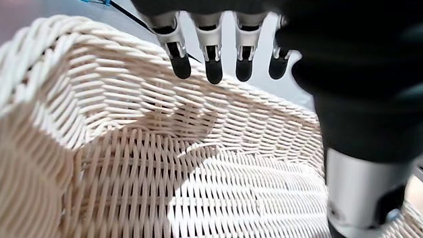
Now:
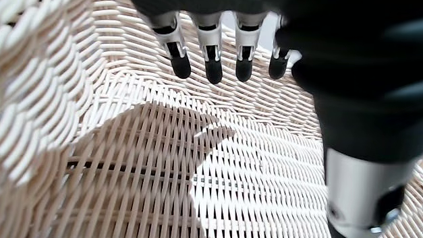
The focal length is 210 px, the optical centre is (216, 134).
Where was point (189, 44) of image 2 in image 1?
[175, 88]
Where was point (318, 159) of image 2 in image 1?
[305, 184]
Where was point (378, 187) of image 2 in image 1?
on the gripper
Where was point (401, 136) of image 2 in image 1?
on the gripper
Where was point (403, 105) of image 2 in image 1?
on the gripper
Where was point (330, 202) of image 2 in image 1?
on the gripper
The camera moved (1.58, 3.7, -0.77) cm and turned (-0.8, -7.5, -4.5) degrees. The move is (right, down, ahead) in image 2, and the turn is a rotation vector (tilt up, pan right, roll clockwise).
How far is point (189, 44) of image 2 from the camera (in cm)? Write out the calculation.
Same point in image 1: (175, 88)
Lens distortion: small
Without the rotation = (175, 88) rotated by (0.8, 7.5, 4.5) degrees = (207, 84)
Shift in y = 84 − 44 = 40 px
Pixels from centre = 84 − 134 = -50 px
Depth = (focal length × move down − pixels from centre × move ahead) / shift = (210 × 3.7 − (-50) × (-0.77)) / 40 = (777 − 38.5) / 40 = 738.5 / 40 = 18.5 cm
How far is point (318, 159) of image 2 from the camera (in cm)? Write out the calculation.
Same point in image 1: (305, 184)
Lens distortion: small
Without the rotation = (305, 184) rotated by (0.8, 7.5, 4.5) degrees = (335, 193)
Shift in y = 193 − 159 = 34 px
Pixels from centre = 193 − 134 = 59 px
Depth = (focal length × move down − pixels from centre × move ahead) / shift = (210 × 3.7 − 59 × (-0.77)) / 34 = (777 − (-45.43)) / 34 = 822.43 / 34 = 24.2 cm
